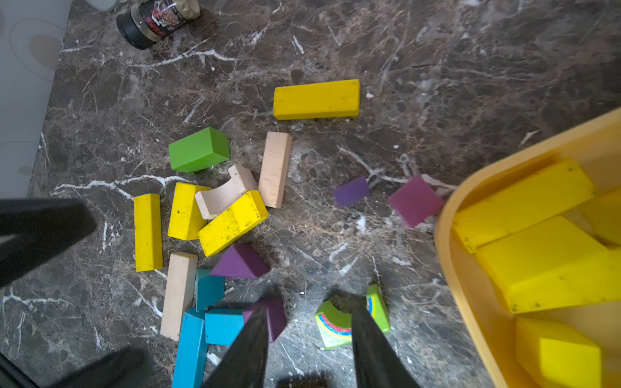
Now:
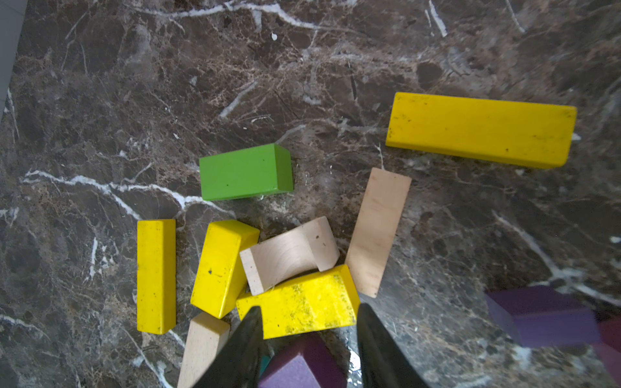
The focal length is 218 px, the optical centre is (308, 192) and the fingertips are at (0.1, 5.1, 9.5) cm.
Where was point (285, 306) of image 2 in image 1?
[224, 223]
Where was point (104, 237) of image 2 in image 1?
[112, 219]
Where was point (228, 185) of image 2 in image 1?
[185, 156]
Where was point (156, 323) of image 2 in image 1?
[148, 262]
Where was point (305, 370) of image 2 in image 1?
[237, 257]
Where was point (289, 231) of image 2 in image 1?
[227, 182]
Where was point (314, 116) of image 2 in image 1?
[239, 111]
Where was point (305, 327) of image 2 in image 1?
[235, 232]
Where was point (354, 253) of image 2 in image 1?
[262, 183]
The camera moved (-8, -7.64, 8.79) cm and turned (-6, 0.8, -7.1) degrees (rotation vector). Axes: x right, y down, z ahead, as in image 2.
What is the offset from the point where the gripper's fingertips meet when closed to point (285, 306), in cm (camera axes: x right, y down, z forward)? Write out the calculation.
In image 1: (224, 223)
Lens distortion: small
Corrected for the turn = (224, 223) rotated by (6, -0.8, 7.1) degrees = (219, 189)
Shift in y = 189 − 306 = -117 px
Pixels from centre = 189 − 192 = -3 px
Depth = (focal length × move down − pixels from centre × move ahead) ÷ shift = (218 × (-7.64) − (-3) × 8.79) ÷ (-117) = (-1665.52 − (-26.37)) ÷ (-117) = -1639.15 ÷ (-117) = 14.0 cm
Right of the camera ≈ -1.5 cm
Down from the camera ≈ 6.9 cm
From the fingertips = (right, down, depth) − fingertips = (-1.5, 6.9, 14.0) − (0.1, 5.1, 9.5) = (-1.6, 1.8, 4.5) cm
Would closing now pinch that exact spot? no
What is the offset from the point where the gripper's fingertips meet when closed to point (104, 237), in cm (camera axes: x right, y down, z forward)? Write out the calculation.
In image 1: (112, 219)
Lens distortion: small
Corrected for the turn = (112, 219) rotated by (6, -0.8, 7.1) degrees = (106, 171)
Shift in y = 171 − 237 = -66 px
Pixels from centre = 171 − 192 = -21 px
Depth = (focal length × move down − pixels from centre × move ahead) ÷ shift = (218 × (-7.64) − (-21) × 8.79) ÷ (-66) = (-1665.52 − (-184.59)) ÷ (-66) = -1480.93 ÷ (-66) = 22.4 cm
Right of the camera ≈ -21.1 cm
Down from the camera ≈ 4.4 cm
From the fingertips = (right, down, depth) − fingertips = (-21.1, 4.4, 22.4) − (0.1, 5.1, 9.5) = (-21.2, -0.7, 12.9) cm
Would closing now pinch that exact spot? no
